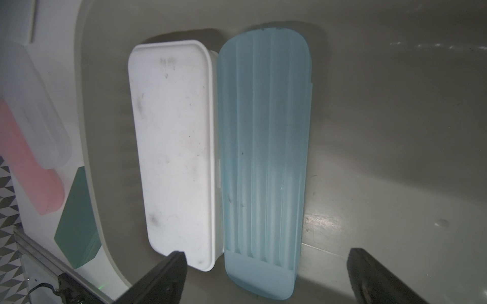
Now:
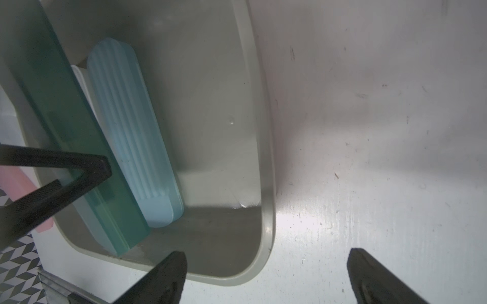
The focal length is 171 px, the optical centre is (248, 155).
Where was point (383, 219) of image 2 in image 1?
out of view
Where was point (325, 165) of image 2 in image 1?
out of view
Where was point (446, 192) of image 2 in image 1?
out of view
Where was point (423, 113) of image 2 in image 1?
out of view
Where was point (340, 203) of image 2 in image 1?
out of view
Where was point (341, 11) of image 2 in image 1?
out of view
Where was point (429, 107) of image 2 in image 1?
out of view
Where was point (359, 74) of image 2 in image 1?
out of view
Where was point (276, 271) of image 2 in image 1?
out of view
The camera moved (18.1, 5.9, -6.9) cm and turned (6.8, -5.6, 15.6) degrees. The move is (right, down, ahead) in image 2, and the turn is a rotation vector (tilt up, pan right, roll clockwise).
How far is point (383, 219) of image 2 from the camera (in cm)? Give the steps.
Same point in image 1: out of view, so can't triangulate
Estimated depth ≈ 14.3 cm
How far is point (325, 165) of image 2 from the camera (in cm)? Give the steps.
Same point in image 1: out of view, so can't triangulate
Estimated depth ≈ 15.2 cm
